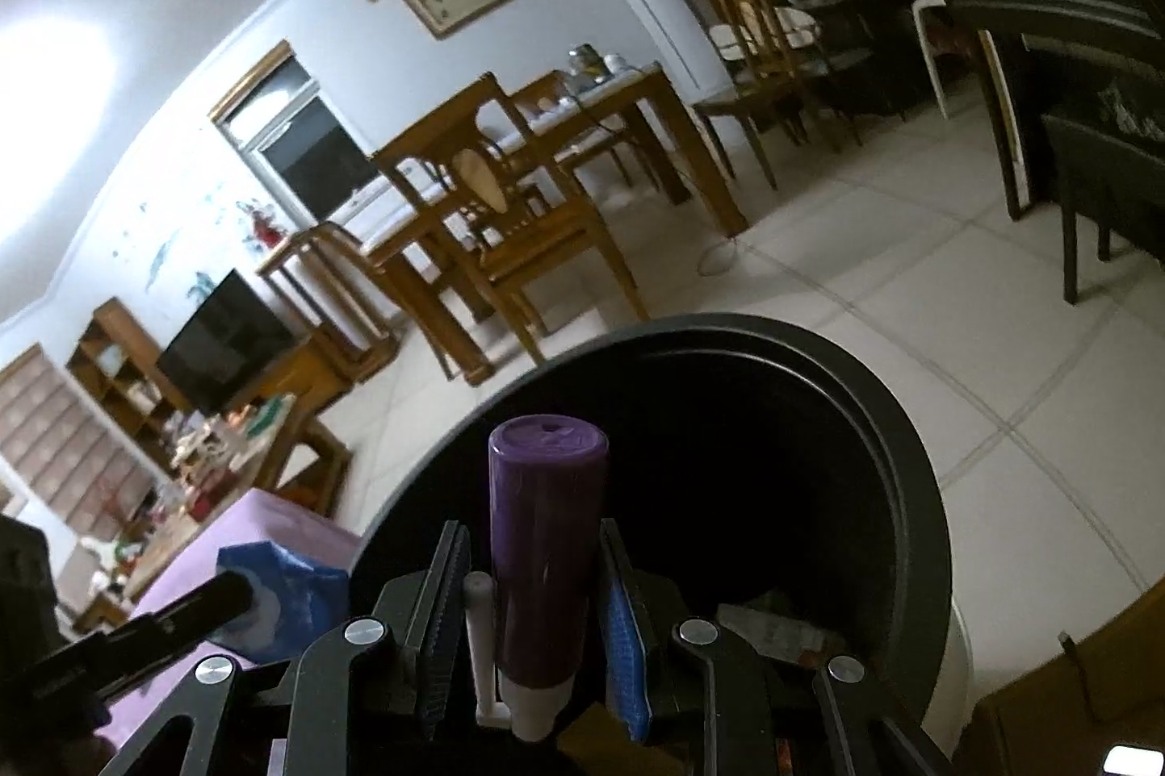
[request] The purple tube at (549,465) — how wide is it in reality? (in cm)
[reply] I'd say 2.2 centimetres.
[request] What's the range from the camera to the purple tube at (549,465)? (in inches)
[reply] It's roughly 3.7 inches from the lens.
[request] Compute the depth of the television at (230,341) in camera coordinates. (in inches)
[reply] Estimated at 131.7 inches.
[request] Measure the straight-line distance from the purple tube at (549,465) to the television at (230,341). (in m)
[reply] It comes to 4.013 metres.
